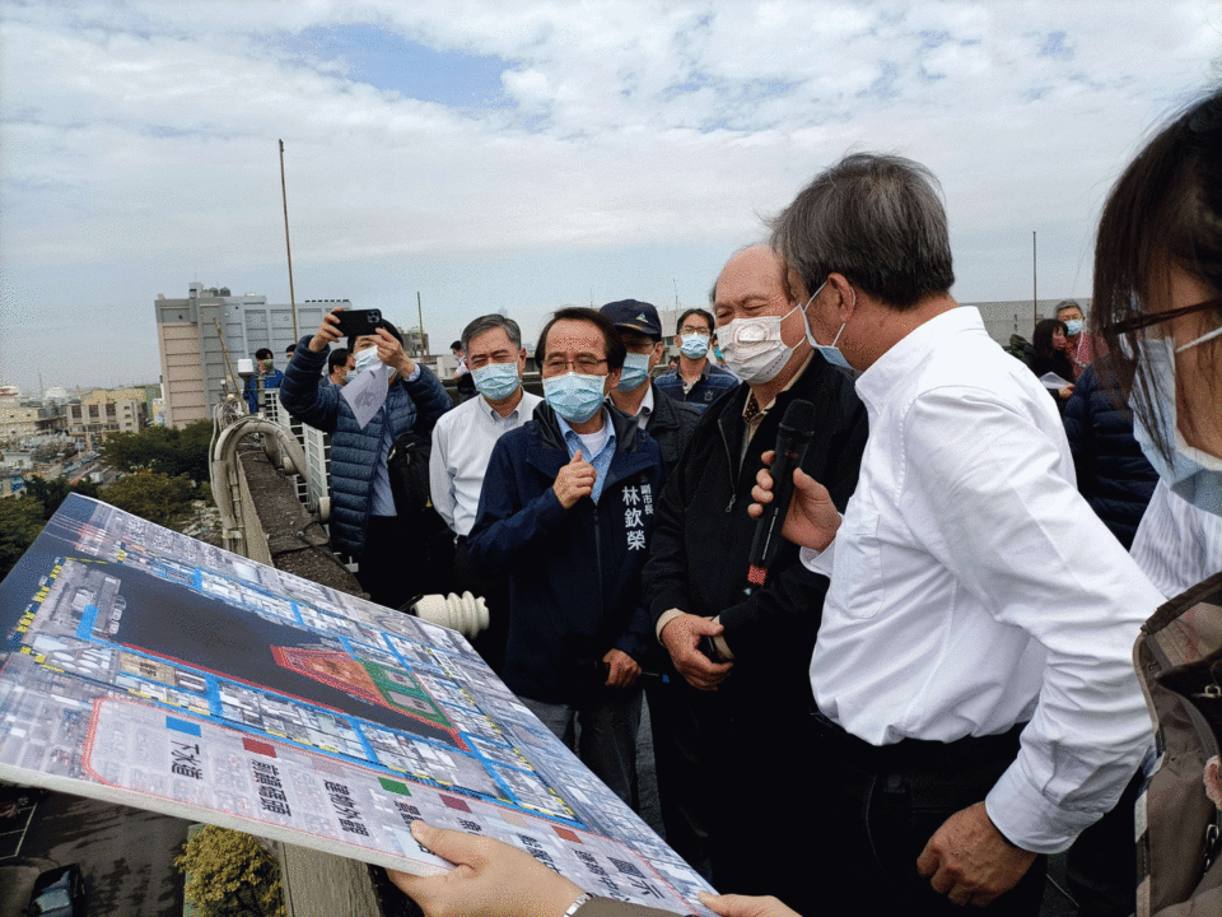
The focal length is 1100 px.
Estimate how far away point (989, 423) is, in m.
1.07
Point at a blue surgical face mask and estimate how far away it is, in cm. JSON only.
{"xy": [833, 348], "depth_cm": 138.6}
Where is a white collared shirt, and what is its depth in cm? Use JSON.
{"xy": [983, 586], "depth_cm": 108.6}
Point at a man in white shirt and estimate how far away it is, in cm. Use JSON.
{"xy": [475, 452], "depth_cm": 247.3}
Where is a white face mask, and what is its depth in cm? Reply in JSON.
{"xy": [760, 344], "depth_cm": 169.9}
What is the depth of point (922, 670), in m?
1.18
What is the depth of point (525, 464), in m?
1.93
